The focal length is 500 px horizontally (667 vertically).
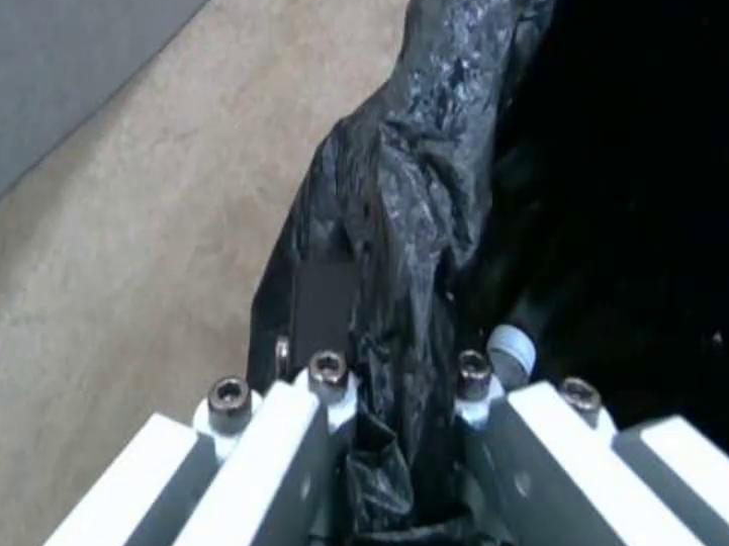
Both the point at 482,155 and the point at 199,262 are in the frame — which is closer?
the point at 482,155

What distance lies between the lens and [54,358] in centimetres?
43.6

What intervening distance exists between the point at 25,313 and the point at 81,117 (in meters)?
0.19

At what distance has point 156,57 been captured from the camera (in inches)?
24.08

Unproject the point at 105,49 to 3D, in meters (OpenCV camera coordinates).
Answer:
(-0.294, -0.191, 0.530)

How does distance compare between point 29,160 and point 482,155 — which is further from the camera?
point 29,160

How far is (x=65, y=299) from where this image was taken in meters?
0.46

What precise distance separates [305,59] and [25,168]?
1.155 feet

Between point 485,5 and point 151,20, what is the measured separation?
0.57 metres

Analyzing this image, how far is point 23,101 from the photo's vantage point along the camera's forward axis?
18.15 inches

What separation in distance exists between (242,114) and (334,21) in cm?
19.1

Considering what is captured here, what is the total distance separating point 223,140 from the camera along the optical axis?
0.58 metres

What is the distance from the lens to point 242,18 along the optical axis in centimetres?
67.0

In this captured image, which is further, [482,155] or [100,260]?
[100,260]

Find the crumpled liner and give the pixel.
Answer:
(424, 182)

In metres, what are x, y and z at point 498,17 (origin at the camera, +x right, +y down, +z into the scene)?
(0.034, -0.048, 0.126)

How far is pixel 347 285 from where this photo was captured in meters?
0.11

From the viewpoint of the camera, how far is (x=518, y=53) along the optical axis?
0.424 ft
